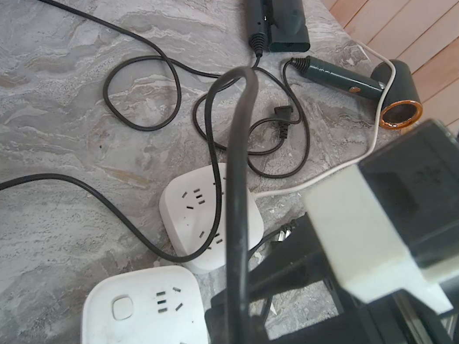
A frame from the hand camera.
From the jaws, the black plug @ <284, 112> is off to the right as seen in the photo.
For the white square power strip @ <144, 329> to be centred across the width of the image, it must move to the right.
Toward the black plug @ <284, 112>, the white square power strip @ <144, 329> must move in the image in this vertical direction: up.
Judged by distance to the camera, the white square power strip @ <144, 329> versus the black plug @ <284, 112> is closer.
